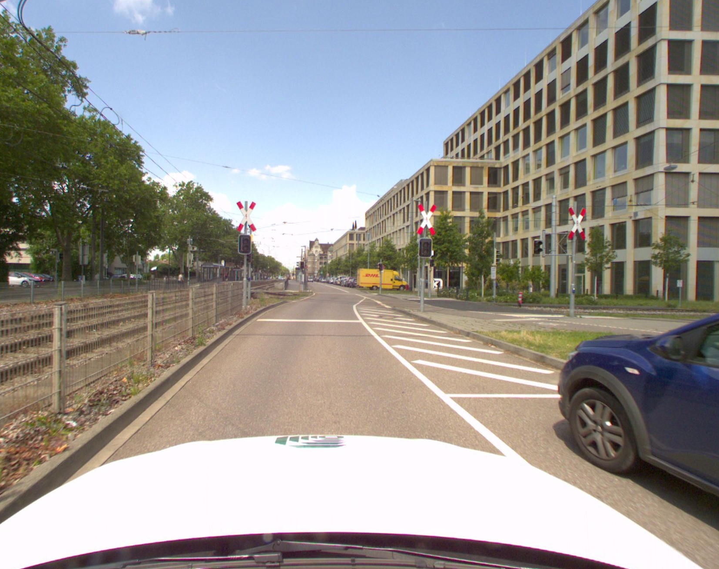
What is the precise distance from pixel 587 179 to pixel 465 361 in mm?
48551

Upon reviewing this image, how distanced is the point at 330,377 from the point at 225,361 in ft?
6.78

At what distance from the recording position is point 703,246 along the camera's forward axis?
4022 cm

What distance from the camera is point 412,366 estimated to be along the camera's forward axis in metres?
7.19

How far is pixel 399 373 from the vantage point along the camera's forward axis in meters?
6.63

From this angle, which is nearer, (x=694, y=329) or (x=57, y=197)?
(x=694, y=329)

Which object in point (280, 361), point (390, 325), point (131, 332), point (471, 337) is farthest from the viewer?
point (390, 325)

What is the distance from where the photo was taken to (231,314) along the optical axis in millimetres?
13457

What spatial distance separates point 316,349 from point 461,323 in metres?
5.63

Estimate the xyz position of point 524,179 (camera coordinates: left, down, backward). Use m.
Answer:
(-21.63, -14.01, -60.29)

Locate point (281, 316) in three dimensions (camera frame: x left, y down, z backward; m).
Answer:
(2.95, 1.17, -15.15)

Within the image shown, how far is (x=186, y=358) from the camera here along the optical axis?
6.68m

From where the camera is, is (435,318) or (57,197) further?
(57,197)

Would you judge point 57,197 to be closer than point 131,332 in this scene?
No

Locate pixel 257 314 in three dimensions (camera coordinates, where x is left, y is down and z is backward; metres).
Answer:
(3.88, 1.10, -15.25)

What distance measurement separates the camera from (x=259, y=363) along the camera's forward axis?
23.1 ft

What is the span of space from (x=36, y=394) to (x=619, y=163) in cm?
5122

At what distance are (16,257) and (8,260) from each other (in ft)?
3.78

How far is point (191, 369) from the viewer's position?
256 inches

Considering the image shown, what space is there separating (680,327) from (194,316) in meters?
7.98

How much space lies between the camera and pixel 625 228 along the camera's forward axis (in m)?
43.6

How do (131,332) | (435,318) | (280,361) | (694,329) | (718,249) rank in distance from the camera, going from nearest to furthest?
(694,329), (131,332), (280,361), (435,318), (718,249)

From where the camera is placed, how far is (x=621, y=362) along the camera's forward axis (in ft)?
11.3
